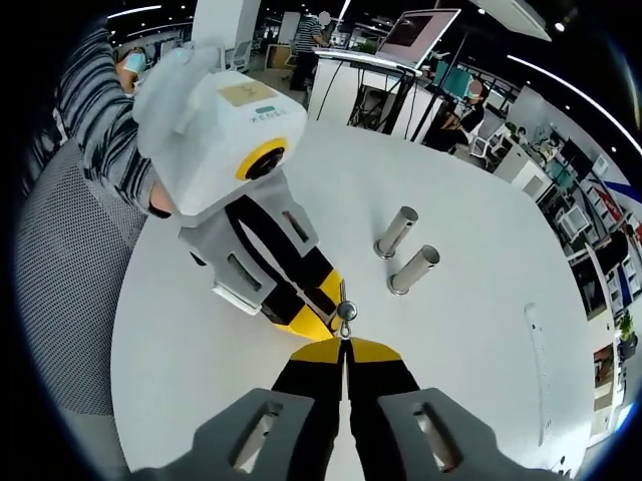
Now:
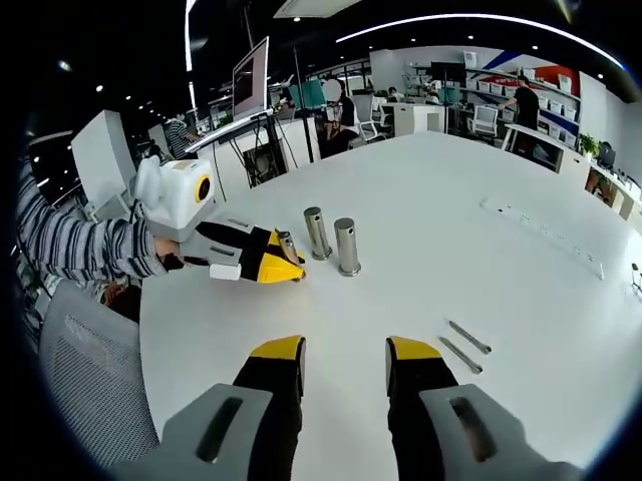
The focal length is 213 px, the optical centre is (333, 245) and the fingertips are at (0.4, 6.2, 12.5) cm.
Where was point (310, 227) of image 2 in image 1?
[395, 226]
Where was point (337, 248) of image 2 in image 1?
[405, 263]
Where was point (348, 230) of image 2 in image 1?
[429, 264]
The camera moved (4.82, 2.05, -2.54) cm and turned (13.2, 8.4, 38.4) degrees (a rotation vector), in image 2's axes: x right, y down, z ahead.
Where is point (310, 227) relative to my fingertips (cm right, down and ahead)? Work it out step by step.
Same point in image 1: (395, 226)
Lens distortion: small
With the camera's turn undone = (395, 226) rotated by (-13.2, -8.4, -38.4) degrees = (355, 248)
Parallax in x = 355 - 310 = 45 px
Pixels from centre = 355 - 333 = 22 px
Depth = (focal length * move right - pixels from centre * move ahead) / parallax = (213 * 4.82 - 22 * (-2.54)) / 45 = (1026.66 - (-55.88)) / 45 = 1082.54 / 45 = 24.1 cm
Right of the camera = (x - centre x) * depth / focal length = (310 - 333) * 24.1 / 213 = -2.6 cm
Down from the camera = (y - centre y) * depth / focal length = (227 - 245) * 24.1 / 213 = -2.0 cm
From the fingertips = (right, down, depth) - fingertips = (-2.6, -2.0, 24.1) - (0.4, 6.2, 12.5) = (-3.0, -8.2, 11.6) cm
Is that point where the fingertips would close? no
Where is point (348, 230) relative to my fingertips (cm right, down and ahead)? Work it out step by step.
Same point in image 1: (429, 264)
Lens distortion: too large to triangulate
Depth ~ 19.9 cm
Right of the camera = (x - centre x) * depth / focal length = (348 - 333) * 19.9 / 213 = 1.4 cm
Down from the camera = (y - centre y) * depth / focal length = (230 - 245) * 19.9 / 213 = -1.4 cm
From the fingertips = (right, down, depth) - fingertips = (1.4, -1.4, 19.9) - (0.4, 6.2, 12.5) = (1.0, -7.6, 7.4) cm
Is that point where the fingertips would close? no
